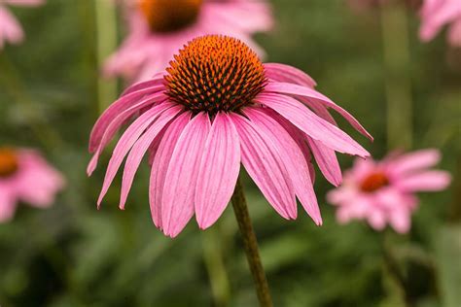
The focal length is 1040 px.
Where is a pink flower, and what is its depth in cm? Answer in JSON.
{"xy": [224, 134], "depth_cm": 32.3}
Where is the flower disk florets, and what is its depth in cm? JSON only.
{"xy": [215, 75], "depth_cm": 35.6}
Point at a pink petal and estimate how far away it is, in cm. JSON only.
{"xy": [184, 176], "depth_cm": 30.9}
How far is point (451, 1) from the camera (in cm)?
44.6
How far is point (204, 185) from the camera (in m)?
0.305
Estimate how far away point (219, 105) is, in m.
0.345
